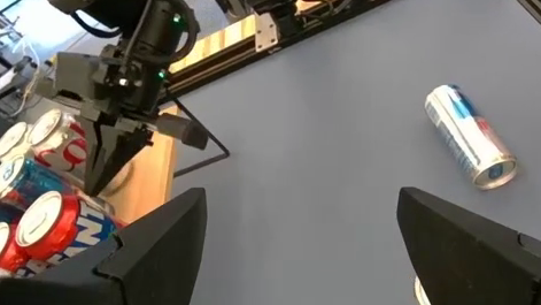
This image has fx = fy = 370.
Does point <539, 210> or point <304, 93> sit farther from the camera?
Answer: point <304, 93>
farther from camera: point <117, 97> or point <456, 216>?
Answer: point <117, 97>
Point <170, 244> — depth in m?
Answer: 0.077
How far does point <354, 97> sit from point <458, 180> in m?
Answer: 0.224
